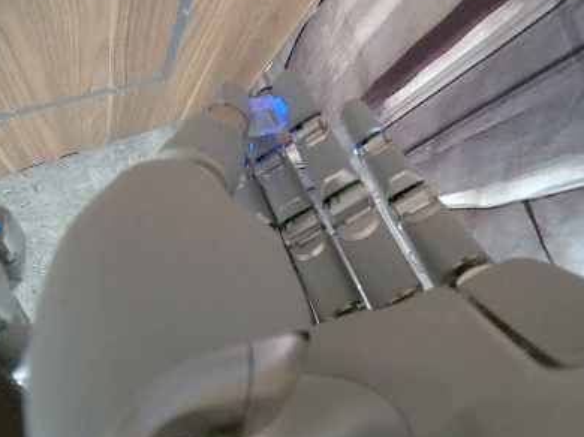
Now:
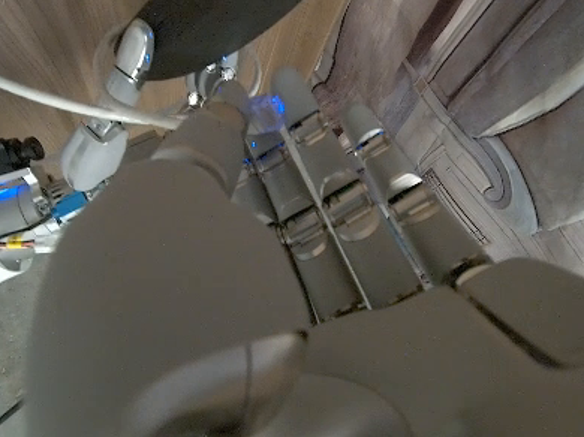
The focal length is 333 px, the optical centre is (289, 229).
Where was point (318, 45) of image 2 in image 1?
[270, 51]
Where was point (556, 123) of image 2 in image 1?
[485, 221]
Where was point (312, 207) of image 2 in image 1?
moved
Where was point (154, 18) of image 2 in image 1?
moved
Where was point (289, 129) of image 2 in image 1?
moved
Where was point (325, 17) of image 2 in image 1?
[281, 26]
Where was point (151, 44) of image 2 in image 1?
moved
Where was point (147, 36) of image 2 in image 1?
moved
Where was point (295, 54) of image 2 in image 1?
[242, 57]
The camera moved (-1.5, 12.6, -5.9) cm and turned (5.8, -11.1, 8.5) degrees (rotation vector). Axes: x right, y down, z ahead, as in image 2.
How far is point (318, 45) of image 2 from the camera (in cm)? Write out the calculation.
In image 1: (270, 51)
Lens distortion: small, but non-square pixels can throw off triangulation
Depth by eye ~ 76.9 cm
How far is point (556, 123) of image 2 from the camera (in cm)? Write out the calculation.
In image 1: (485, 221)
Lens distortion: small, but non-square pixels can throw off triangulation
Depth by eye ~ 47.4 cm
